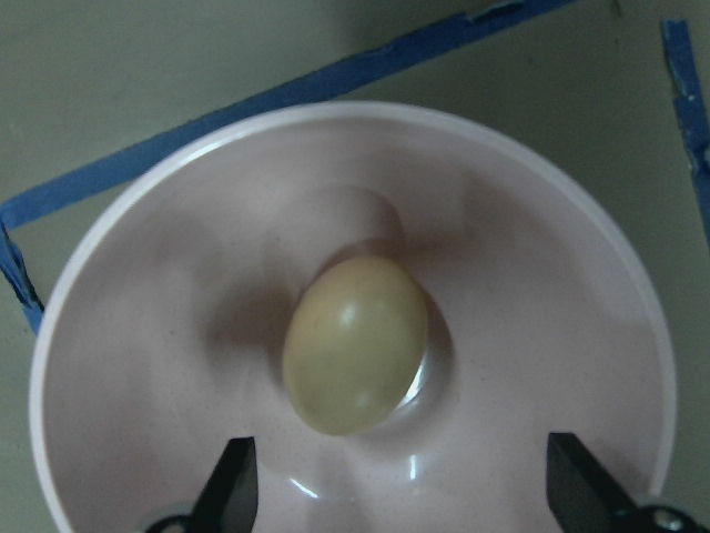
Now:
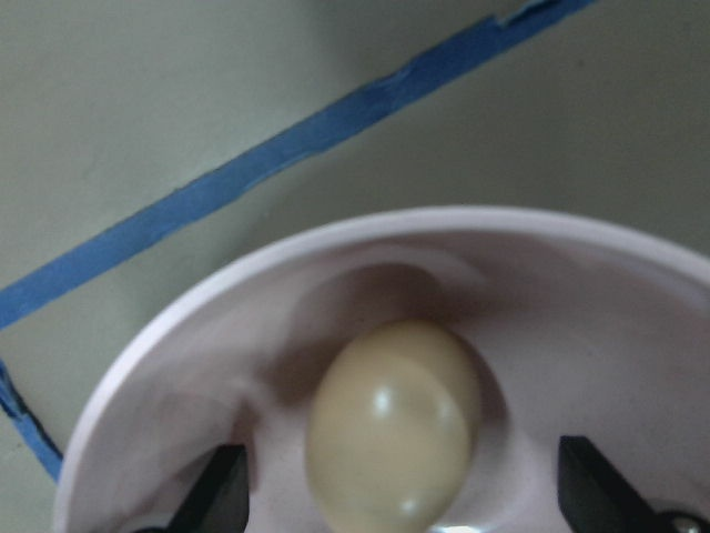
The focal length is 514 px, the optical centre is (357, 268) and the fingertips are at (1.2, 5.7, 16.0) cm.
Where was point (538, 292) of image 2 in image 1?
[477, 247]
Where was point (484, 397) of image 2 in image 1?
[430, 325]
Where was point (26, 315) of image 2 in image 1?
[47, 214]
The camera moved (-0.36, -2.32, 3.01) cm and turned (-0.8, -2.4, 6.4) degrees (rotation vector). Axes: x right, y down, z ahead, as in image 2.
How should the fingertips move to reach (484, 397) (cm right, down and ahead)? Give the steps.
Match in image 1: (430, 325)
Lens distortion: small
With the camera's turn undone = (430, 325) rotated by (0.8, 2.4, -6.4) degrees = (458, 308)
Disparity in y = 308 − 397 = -89 px
Pixels from centre = 308 − 268 = 40 px
Depth = (focal length × move down − pixels from centre × move ahead) ÷ disparity = (514 × (-2.32) − 40 × 3.01) ÷ (-89) = (-1192.48 − 120.4) ÷ (-89) = -1312.88 ÷ (-89) = 14.8 cm
Right of the camera = (x − centre x) × depth ÷ focal length = (484 − 357) × 14.8 ÷ 514 = 3.7 cm
Down from the camera = (y − centre y) × depth ÷ focal length = (397 − 268) × 14.8 ÷ 514 = 3.7 cm
Offset = (right, down, depth) − fingertips = (3.7, 3.7, 14.8) − (1.2, 5.7, 16.0) = (2.5, -2.0, -1.2) cm
Between the fingers? no
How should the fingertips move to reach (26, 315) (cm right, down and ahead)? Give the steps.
Match in image 1: (47, 214)
Lens distortion: small
With the camera's turn undone = (47, 214) rotated by (0.8, 2.4, -6.4) degrees = (71, 241)
Disparity in y = 241 − 315 = -74 px
Pixels from centre = 241 − 268 = -27 px
Depth = (focal length × move down − pixels from centre × move ahead) ÷ disparity = (514 × (-2.32) − (-27) × 3.01) ÷ (-74) = (-1192.48 − (-81.27)) ÷ (-74) = -1111.21 ÷ (-74) = 15.0 cm
Right of the camera = (x − centre x) × depth ÷ focal length = (26 − 357) × 15.0 ÷ 514 = -9.7 cm
Down from the camera = (y − centre y) × depth ÷ focal length = (315 − 268) × 15.0 ÷ 514 = 1.4 cm
Offset = (right, down, depth) − fingertips = (-9.7, 1.4, 15.0) − (1.2, 5.7, 16.0) = (-10.9, -4.3, -1.0) cm
Between the fingers? no
